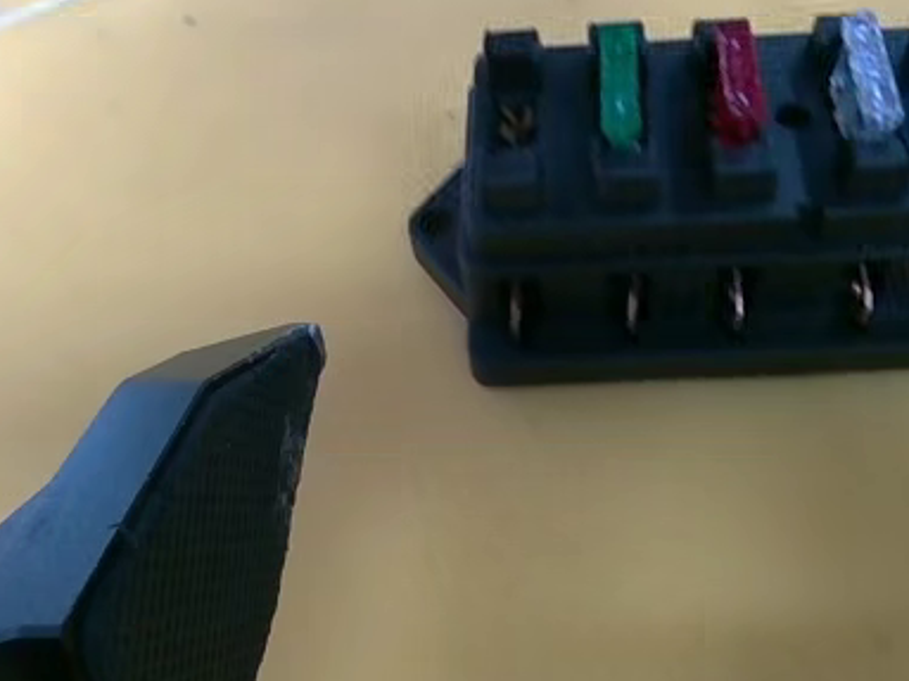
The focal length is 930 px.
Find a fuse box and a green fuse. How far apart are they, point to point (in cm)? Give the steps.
Fuse box: pixel (725, 200), depth ≈ 12.7 cm
Green fuse: pixel (618, 43), depth ≈ 13.5 cm
Difference across the image ≈ 2.7 cm
Depth difference = 13.5 − 12.7 = 0.8 cm
Straight-line distance = √(difference across the image² + depth difference²) = √(2.7² + 0.8²) = 2.8 cm
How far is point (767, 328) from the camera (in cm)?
13.6
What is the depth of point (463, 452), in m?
0.140
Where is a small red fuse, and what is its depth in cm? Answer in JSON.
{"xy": [739, 110], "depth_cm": 12.7}
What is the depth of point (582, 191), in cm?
12.9
